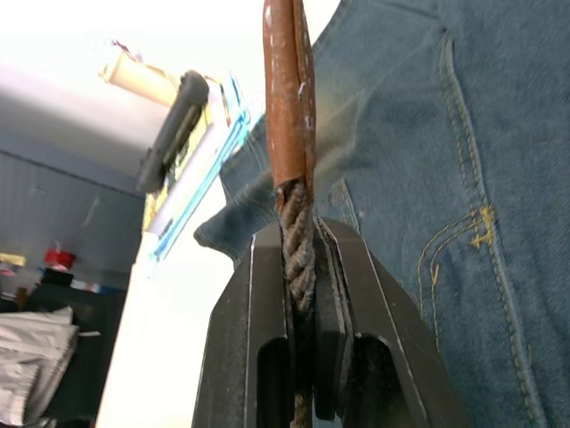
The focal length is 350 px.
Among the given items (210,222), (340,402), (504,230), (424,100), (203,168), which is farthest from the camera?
(203,168)

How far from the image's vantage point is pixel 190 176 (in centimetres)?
55.5

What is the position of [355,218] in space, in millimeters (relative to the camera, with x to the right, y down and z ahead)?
(54, 4, 228)

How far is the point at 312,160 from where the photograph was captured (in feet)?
0.219

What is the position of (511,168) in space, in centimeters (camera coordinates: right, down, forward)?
(10.9, -2.0, 15.2)

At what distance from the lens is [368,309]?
6.0 cm

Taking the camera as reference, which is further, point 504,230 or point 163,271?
point 163,271

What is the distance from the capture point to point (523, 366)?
0.408 ft

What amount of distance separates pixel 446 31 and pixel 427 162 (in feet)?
0.283

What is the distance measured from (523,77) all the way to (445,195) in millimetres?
66

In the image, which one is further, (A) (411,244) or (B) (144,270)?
(B) (144,270)

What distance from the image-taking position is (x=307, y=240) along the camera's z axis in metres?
0.066

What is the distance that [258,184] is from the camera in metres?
0.326

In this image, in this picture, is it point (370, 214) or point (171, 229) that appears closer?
point (370, 214)

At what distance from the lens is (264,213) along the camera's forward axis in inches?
12.97

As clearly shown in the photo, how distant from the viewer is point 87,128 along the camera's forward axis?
93.0cm

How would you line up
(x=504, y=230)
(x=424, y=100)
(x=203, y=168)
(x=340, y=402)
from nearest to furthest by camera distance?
1. (x=340, y=402)
2. (x=504, y=230)
3. (x=424, y=100)
4. (x=203, y=168)

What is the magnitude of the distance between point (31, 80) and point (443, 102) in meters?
0.963

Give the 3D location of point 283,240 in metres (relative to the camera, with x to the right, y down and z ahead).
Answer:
(0.001, 0.006, 0.068)

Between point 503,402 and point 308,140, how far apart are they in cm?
13.3

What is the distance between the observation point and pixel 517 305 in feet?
0.432

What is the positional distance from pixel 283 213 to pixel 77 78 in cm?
92.7

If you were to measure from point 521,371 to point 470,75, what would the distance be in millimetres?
149
